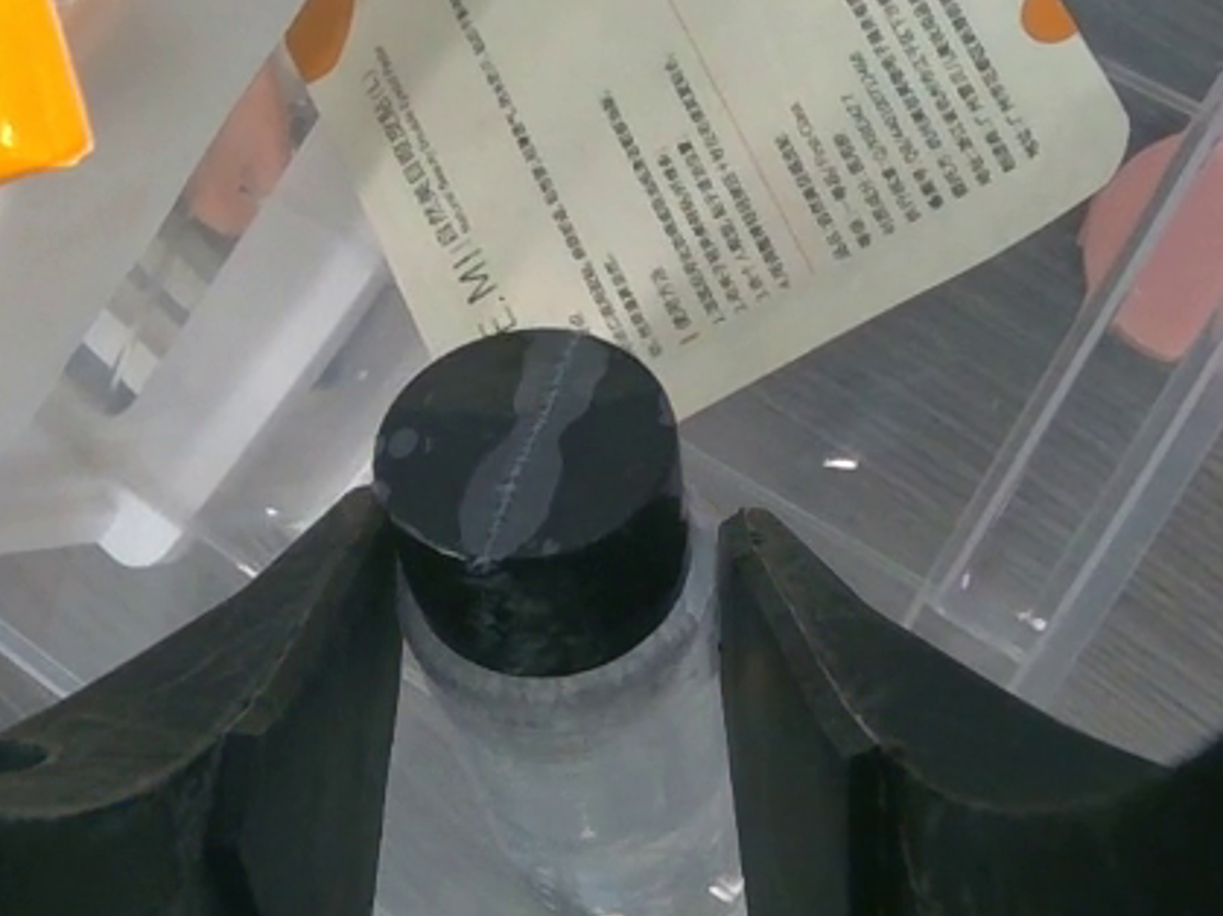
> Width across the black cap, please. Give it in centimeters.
2.8 cm
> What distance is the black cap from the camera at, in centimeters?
12.3 cm
